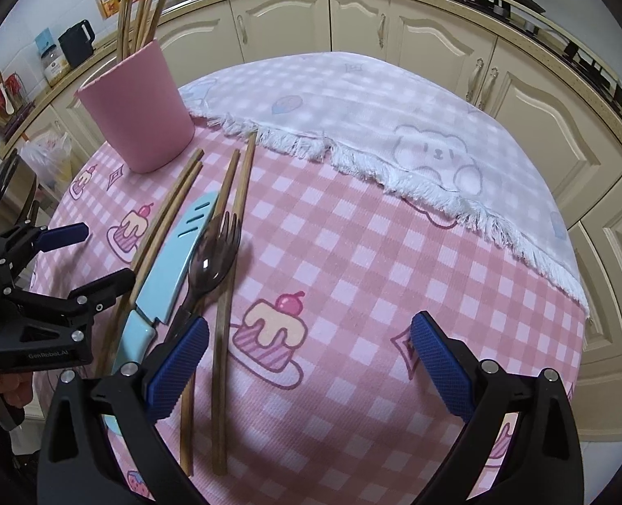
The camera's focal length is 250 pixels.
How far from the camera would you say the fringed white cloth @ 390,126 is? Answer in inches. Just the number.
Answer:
7.4
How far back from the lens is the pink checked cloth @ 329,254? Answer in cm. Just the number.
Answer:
14.8
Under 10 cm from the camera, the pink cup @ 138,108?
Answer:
No
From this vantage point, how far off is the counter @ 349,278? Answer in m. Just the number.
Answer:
0.141
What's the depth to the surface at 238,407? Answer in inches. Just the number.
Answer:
4.5
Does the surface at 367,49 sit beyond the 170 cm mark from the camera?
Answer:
No
